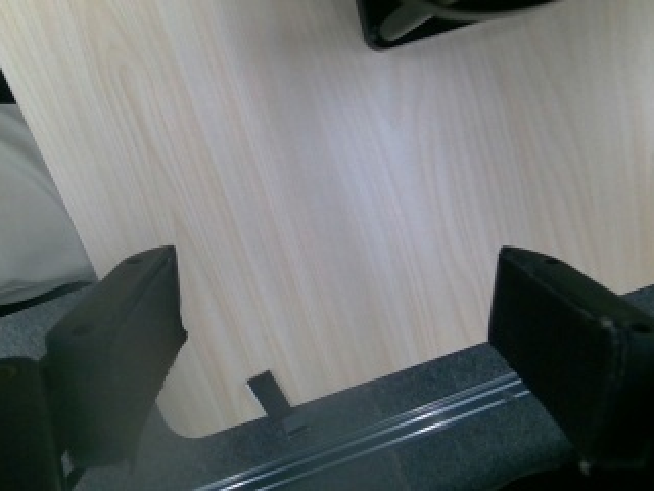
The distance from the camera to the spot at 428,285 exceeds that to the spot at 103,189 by six centimetres.
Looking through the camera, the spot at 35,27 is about twenty-seven centimetres away.
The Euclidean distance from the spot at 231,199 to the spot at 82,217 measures eleven centimetres.
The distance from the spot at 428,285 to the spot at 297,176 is thirteen centimetres.
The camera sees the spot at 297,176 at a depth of thirty-two centimetres.
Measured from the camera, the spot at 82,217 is thirty centimetres away.
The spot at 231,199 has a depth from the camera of thirty-one centimetres.
